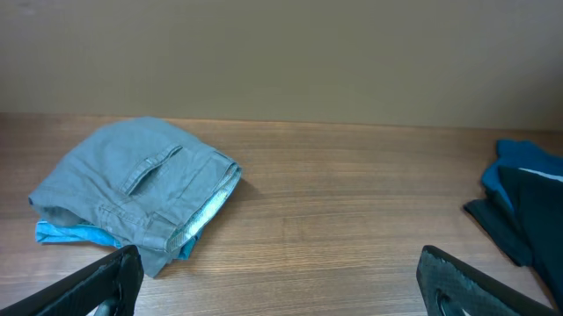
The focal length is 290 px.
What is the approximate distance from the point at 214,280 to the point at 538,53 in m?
0.842

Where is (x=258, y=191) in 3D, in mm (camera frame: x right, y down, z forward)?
(-48, 67, 582)

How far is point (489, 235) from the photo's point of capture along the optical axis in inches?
23.08

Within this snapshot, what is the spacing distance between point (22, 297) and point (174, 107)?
0.431 metres

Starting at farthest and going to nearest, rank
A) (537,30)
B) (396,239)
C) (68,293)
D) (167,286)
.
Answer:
(537,30) → (396,239) → (167,286) → (68,293)

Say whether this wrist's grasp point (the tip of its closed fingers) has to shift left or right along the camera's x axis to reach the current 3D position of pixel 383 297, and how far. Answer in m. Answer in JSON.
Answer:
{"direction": "right", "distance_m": 0.173}

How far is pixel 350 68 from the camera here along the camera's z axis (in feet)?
2.070

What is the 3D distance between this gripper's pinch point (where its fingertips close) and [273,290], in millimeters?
408

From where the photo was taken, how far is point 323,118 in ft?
2.422

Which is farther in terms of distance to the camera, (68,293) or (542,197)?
(542,197)

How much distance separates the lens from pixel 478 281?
0.068 metres

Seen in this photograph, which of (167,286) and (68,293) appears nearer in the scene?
(68,293)

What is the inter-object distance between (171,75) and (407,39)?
50.2 cm

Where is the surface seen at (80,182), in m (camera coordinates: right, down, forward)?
(-0.305, 0.035, 0.428)

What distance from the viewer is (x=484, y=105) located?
76.0 centimetres

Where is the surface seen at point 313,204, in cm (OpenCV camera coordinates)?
(6.4, 9.2, 58.0)

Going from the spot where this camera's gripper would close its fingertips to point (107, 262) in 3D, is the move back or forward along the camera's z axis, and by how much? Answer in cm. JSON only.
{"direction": "back", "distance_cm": 1.7}

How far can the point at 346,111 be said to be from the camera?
2.393 feet

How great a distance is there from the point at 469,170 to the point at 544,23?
0.342m

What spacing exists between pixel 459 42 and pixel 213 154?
22.32 inches

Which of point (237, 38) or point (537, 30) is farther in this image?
point (537, 30)

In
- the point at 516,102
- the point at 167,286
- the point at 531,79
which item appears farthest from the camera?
the point at 516,102

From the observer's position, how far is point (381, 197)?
2.019 ft

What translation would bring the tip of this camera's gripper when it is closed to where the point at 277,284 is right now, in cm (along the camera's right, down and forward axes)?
(-0.6, 17.3, 37.2)

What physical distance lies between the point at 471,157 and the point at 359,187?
352 millimetres

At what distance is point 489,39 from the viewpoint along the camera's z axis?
0.607 m

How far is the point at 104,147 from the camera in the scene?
1.583ft
